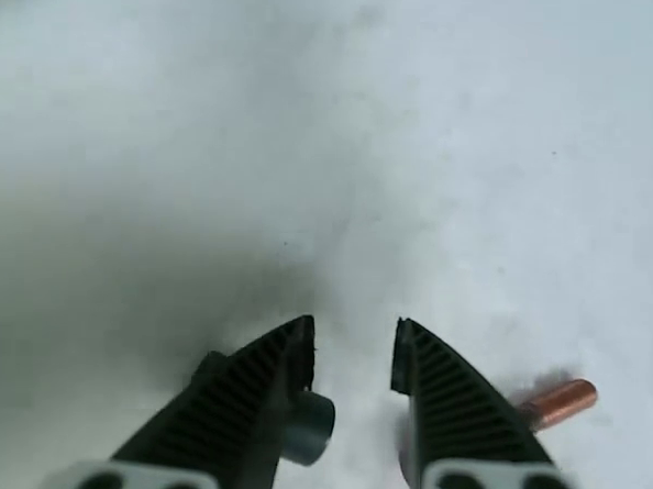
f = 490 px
1. For this image, determine the depth of point (220, 470). Use cm. Digits only.
8.2
2. How far back is point (476, 79) relative to point (123, 233), as seen by the camera in cm? Digits only.
4.1
3. Say how far point (476, 79) is from point (123, 233). Use cm. Digits only.
11.7
4. What's the depth of point (486, 180) in this frame in cm? Digits only.
16.0
5. How far is point (506, 258) located from point (420, 321) in cm? Digits only.
3.8
6. How far would I have to move to get from point (253, 11) to point (220, 470) in a straight line in cm? Digits only.
11.5
